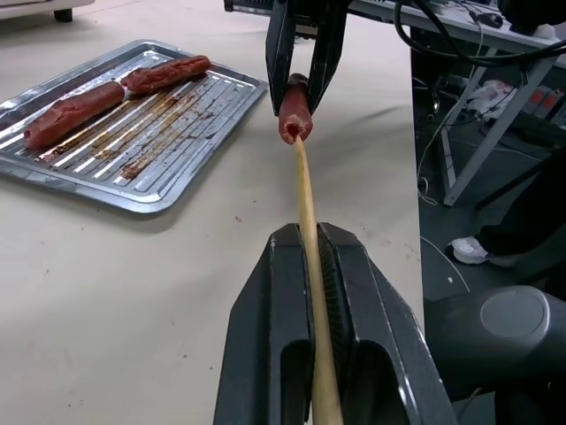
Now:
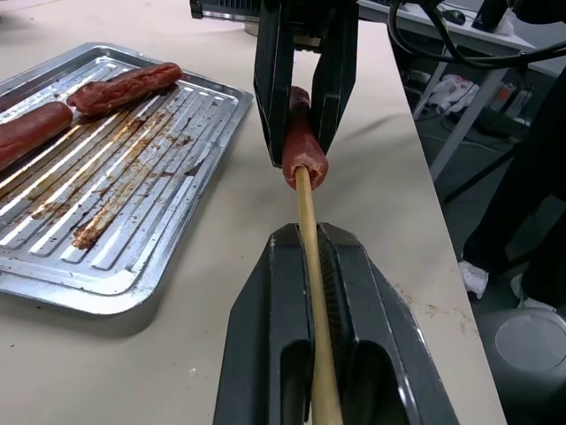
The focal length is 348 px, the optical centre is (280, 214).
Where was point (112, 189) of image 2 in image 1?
[150, 144]
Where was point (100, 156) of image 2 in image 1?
[143, 122]
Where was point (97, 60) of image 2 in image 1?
[145, 53]
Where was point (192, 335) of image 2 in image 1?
[198, 236]
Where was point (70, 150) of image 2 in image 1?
[121, 117]
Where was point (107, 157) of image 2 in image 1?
[148, 123]
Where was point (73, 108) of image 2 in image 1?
[125, 87]
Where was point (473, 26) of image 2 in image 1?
[511, 29]
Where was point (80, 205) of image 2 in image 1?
[127, 153]
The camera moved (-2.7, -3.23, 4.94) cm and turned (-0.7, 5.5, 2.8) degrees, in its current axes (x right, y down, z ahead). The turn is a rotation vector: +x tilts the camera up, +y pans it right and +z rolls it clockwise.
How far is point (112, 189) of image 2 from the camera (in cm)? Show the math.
Match in image 1: (150, 144)
Lens distortion: small
Corrected for the turn = (150, 144) rotated by (0.7, -5.5, -2.8) degrees = (106, 144)
Disparity in y = 144 - 189 = -45 px
Pixels from centre = 144 - 214 = -70 px
Depth = (focal length * move down - pixels from centre * move ahead) / disparity = (348 * (-3.23) - (-70) * 4.94) / (-45) = (-1124.04 - (-345.8)) / (-45) = -778.24 / (-45) = 17.3 cm
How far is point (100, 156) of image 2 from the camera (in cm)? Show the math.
Match in image 1: (143, 122)
Lens distortion: small
Corrected for the turn = (143, 122) rotated by (0.7, -5.5, -2.8) degrees = (97, 121)
Disparity in y = 121 - 156 = -35 px
Pixels from centre = 121 - 214 = -93 px
Depth = (focal length * move down - pixels from centre * move ahead) / disparity = (348 * (-3.23) - (-93) * 4.94) / (-35) = (-1124.04 - (-459.42)) / (-35) = -664.62 / (-35) = 19.0 cm
